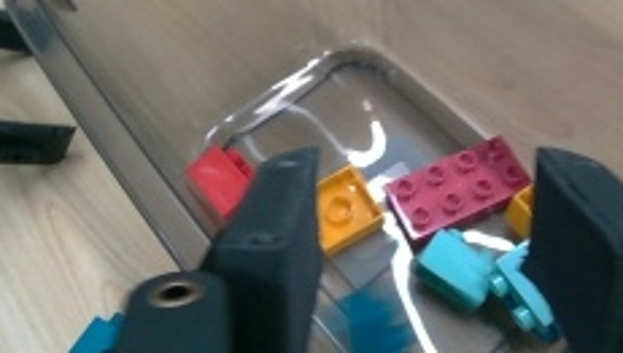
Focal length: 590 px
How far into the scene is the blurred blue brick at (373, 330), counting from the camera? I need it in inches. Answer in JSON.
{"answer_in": 9.8}
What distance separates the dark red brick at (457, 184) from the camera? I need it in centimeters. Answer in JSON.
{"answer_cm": 26.7}
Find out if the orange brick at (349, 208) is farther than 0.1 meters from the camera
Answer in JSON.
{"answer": true}
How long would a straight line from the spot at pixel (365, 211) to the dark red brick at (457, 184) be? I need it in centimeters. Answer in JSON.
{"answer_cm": 4.4}
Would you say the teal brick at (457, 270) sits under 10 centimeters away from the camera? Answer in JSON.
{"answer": false}
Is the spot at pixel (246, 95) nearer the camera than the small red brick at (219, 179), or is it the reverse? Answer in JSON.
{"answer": "small red brick at (219, 179)"}
